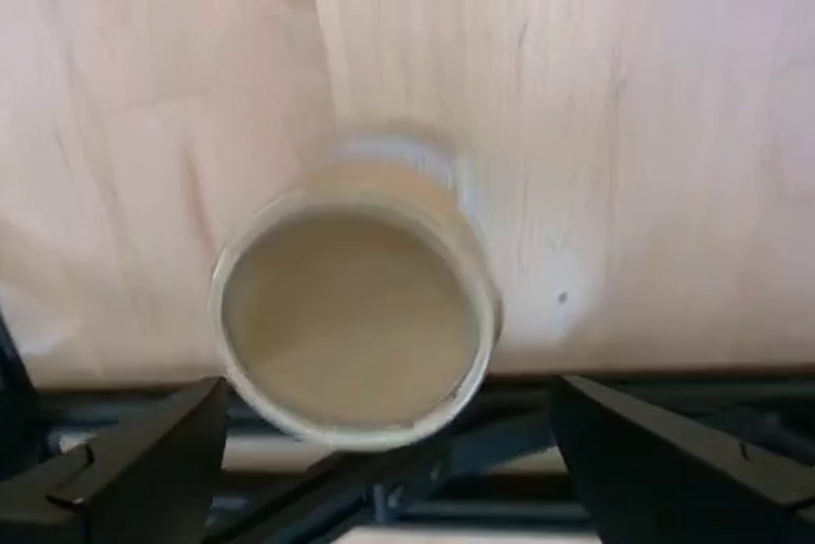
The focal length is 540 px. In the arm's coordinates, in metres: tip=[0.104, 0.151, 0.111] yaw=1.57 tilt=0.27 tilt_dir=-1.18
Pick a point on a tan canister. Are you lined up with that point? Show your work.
Tan canister: pixel (355, 327)
Going straight down, the gripper lands at: (389, 390)
Gap right in the image ≈ -0.008 m
Gap up in the image ≈ 0.013 m
Image right, in the arm's axes = (cos(yaw), sin(yaw)) = (cos(1.57), sin(1.57)) = (0.001, 1.000)
Image up, in the arm's axes = (-sin(yaw), cos(yaw)) = (-1.000, 0.001)
Move = gap right × image right + gap up × image up = -0.008 × (0.001, 1.000) + 0.013 × (-1.000, 0.001) = (-0.013, -0.008) m
New position = tip + move = (0.104, 0.151) + (-0.013, -0.008) = (0.091, 0.143) m
Distance to move = √((-0.013)² + (-0.008)²) = 0.015 m
Lined up (within 0.02 m)? 0.015 < 0.02, so yes
